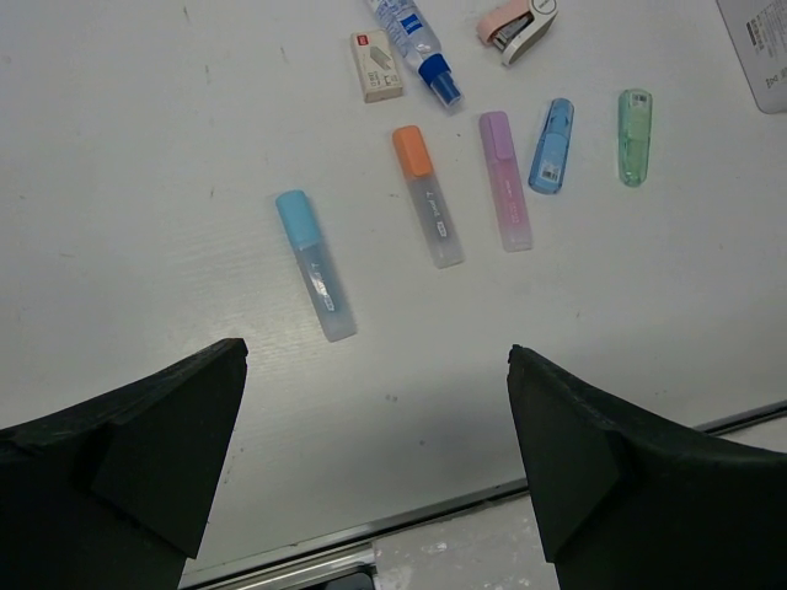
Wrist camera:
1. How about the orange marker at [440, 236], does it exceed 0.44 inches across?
Yes.
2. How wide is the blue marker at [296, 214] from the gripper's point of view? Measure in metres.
I'd estimate 0.02 metres.
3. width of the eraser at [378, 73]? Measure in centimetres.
Best guess: 3 centimetres.
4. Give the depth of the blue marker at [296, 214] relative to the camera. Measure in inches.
14 inches from the camera.
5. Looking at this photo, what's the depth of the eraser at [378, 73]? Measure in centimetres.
39 centimetres, roughly.
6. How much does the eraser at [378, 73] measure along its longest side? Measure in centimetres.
Maybe 6 centimetres.
